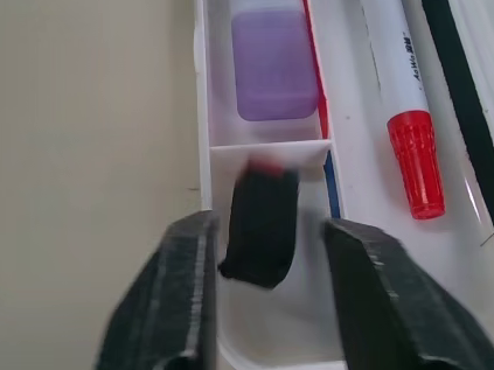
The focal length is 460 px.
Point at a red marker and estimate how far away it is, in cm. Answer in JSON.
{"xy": [391, 55], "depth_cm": 14.6}
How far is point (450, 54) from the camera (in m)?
0.15
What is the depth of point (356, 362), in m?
0.08
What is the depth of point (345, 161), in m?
0.14
